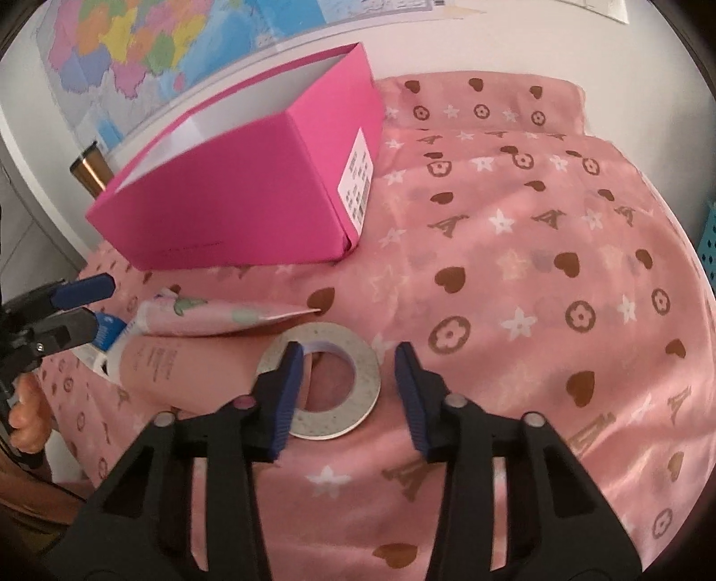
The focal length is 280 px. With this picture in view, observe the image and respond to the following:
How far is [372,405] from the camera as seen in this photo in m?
0.111

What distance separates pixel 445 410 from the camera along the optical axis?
2.80 inches

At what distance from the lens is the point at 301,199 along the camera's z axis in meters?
0.142

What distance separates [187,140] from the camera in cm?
33.3

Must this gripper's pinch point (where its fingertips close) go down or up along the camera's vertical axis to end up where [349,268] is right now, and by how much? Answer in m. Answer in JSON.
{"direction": "up", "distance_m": 0.044}

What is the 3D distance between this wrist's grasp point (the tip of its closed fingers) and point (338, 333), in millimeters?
13

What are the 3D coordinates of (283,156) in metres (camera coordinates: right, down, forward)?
(-0.030, -0.059, 0.119)

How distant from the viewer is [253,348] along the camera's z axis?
14.3 centimetres

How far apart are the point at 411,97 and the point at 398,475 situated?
14.09 inches

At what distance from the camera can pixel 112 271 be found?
1.013 feet

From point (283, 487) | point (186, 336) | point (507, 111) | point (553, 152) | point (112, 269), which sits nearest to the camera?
point (283, 487)

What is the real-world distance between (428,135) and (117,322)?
14.60 inches

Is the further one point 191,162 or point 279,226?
point 279,226

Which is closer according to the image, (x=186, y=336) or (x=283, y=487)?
(x=283, y=487)

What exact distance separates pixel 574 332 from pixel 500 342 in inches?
1.76

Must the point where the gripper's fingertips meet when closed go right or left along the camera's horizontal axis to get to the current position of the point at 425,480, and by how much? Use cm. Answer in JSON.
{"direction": "right", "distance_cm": 3.2}

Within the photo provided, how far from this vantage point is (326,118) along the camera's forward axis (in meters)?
0.133

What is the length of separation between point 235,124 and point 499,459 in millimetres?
460

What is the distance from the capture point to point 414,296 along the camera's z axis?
0.488 feet

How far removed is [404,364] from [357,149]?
0.150 m

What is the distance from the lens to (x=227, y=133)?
110 mm

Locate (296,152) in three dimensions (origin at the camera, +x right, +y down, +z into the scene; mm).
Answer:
(-23, -59, 116)

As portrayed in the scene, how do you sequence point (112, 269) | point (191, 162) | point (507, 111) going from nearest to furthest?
point (191, 162) → point (507, 111) → point (112, 269)

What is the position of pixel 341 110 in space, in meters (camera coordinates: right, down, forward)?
(-0.004, -0.109, 0.153)

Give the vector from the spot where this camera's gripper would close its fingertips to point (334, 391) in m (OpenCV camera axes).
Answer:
(-0.007, 0.018, -0.001)

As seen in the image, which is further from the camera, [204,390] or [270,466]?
[204,390]

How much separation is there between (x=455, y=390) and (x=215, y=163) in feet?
0.537
